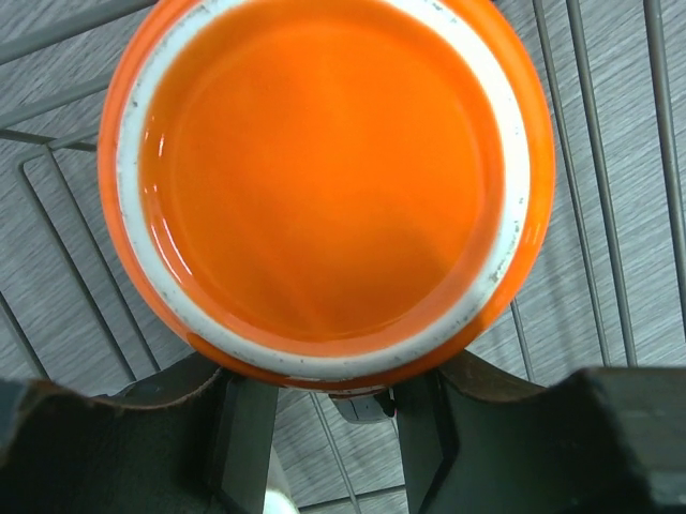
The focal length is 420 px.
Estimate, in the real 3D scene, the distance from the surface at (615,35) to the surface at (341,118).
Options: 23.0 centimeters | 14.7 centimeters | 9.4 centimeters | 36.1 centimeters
14.7 centimeters
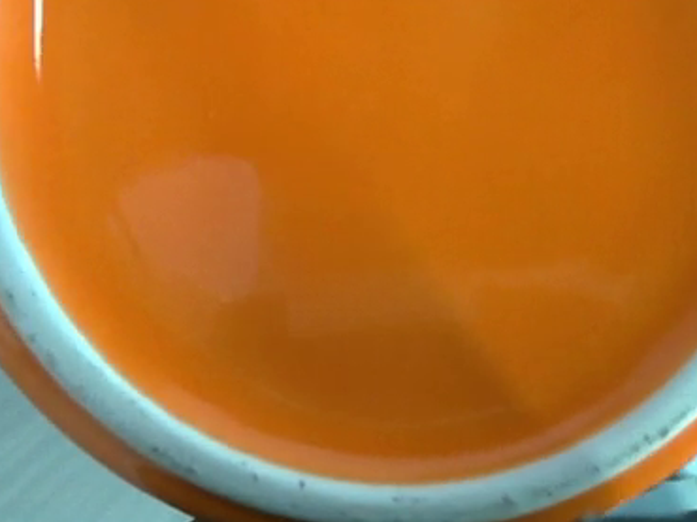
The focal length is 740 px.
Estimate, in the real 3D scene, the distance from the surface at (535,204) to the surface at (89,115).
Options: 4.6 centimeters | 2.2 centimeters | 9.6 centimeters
4.6 centimeters
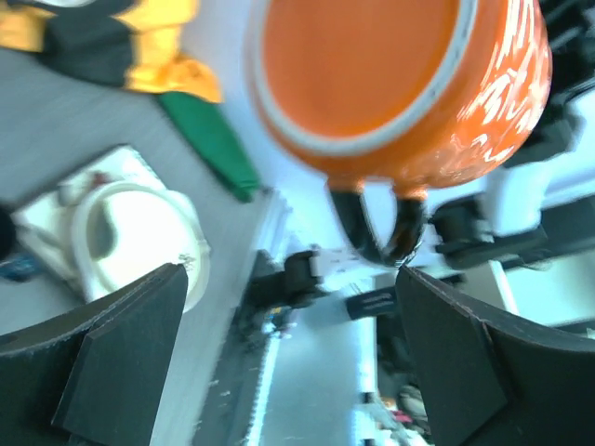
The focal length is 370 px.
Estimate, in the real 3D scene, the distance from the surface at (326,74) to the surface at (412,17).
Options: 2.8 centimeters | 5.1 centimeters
2.8 centimeters
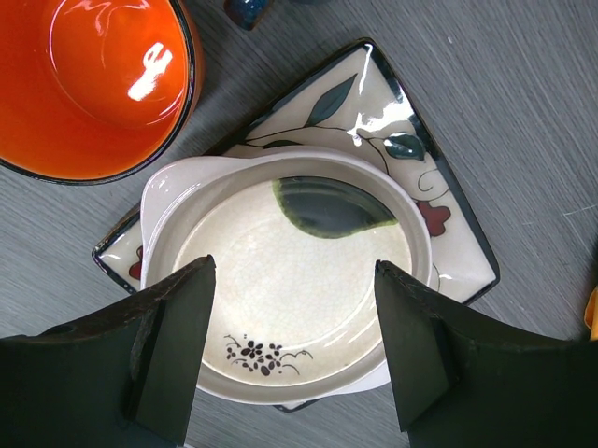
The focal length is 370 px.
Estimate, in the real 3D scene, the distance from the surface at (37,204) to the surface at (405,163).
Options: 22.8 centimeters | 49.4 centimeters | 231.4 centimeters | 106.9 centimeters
22.8 centimeters
